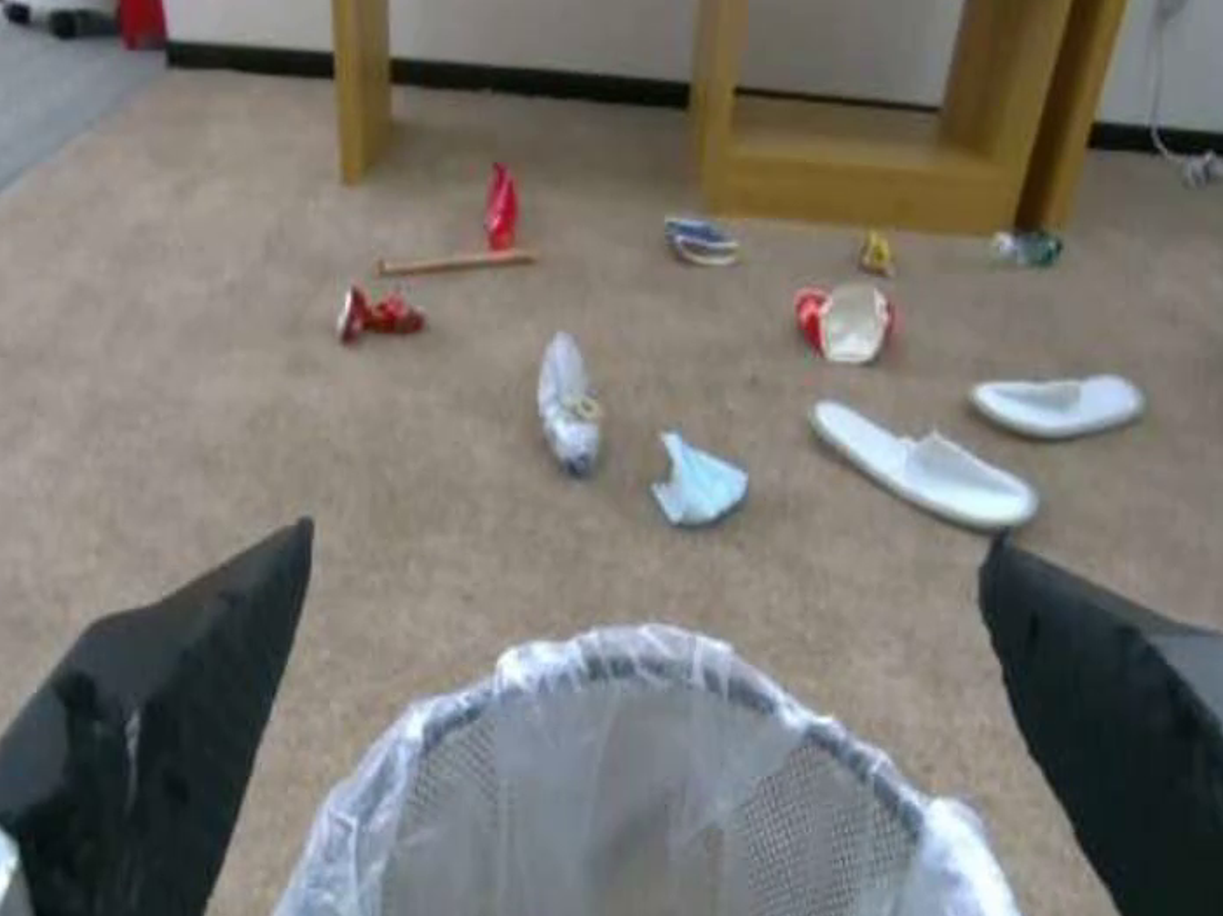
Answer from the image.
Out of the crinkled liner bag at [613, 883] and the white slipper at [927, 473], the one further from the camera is the white slipper.
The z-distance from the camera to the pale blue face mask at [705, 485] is 90.0cm.
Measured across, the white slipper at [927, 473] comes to 7.6cm.
